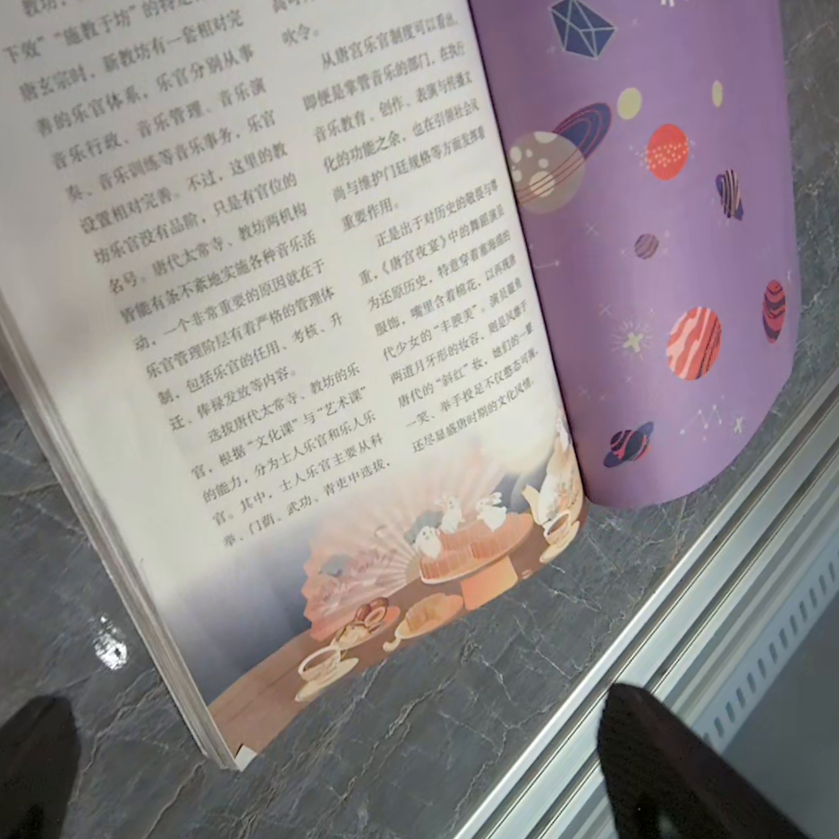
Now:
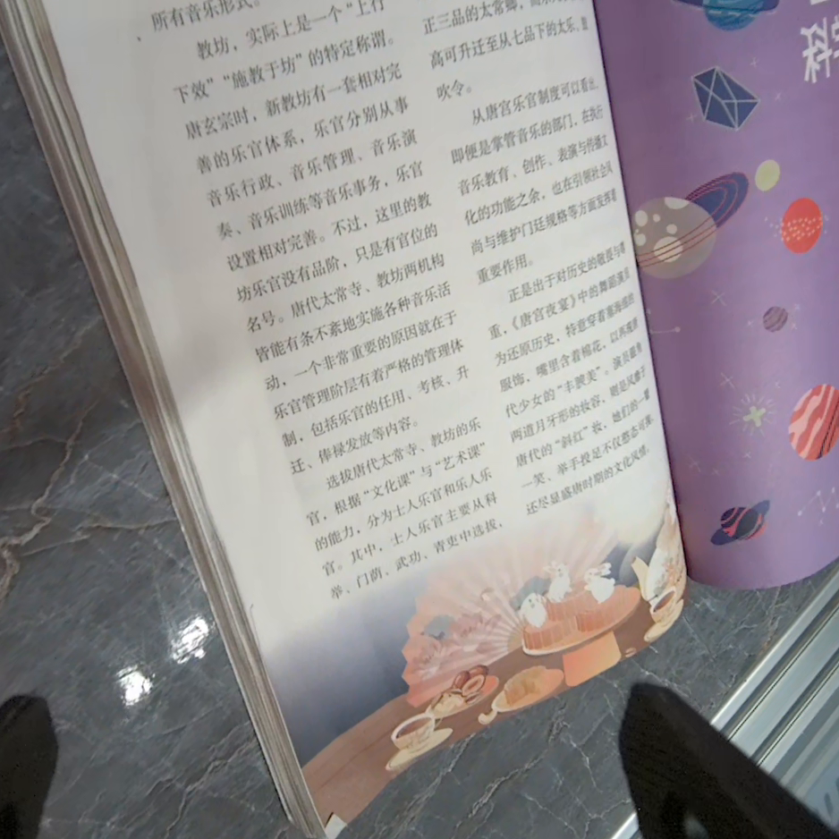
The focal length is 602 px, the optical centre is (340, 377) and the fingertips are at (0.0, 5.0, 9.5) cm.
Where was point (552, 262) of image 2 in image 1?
[418, 204]
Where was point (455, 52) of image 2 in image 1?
out of view
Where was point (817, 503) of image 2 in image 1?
[698, 420]
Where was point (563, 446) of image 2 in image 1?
[445, 384]
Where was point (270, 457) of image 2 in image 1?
[147, 416]
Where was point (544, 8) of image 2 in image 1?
out of view
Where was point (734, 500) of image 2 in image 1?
[621, 423]
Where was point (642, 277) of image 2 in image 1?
[522, 213]
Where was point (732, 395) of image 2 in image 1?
[610, 323]
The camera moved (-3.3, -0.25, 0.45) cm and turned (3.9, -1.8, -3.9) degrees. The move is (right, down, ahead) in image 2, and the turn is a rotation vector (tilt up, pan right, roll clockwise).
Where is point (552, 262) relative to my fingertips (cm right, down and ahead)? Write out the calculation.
Match in image 1: (418, 204)
Lens distortion: small
Corrected for the turn = (418, 204) rotated by (-3.9, 1.8, 3.9) degrees = (446, 253)
Parallax in x = 446 - 552 = -106 px
Pixels from centre = 446 - 340 = 106 px
Depth = (focal length * move right - pixels from centre * move ahead) / parallax = (602 * (-3.3) - 106 * 0.45) / (-106) = (-1986.6 - 47.7) / (-106) = -2034.3 / (-106) = 19.2 cm
Right of the camera: about 6.8 cm
Down from the camera: about -3.4 cm
From the fingertips = (right, down, depth) - fingertips = (6.8, -3.4, 19.2) - (0.0, 5.0, 9.5) = (6.8, -8.4, 9.7) cm
Is that point where the fingertips would close? no
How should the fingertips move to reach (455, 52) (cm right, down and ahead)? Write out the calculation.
Match in image 1: out of view, so can't triangulate
Depth by eye: about 18.3 cm
Right of the camera: about 3.5 cm
Down from the camera: about -9.3 cm
From the fingertips = (right, down, depth) - fingertips = (3.5, -9.3, 18.3) - (0.0, 5.0, 9.5) = (3.5, -14.3, 8.8) cm
Is that point where the fingertips would close? no
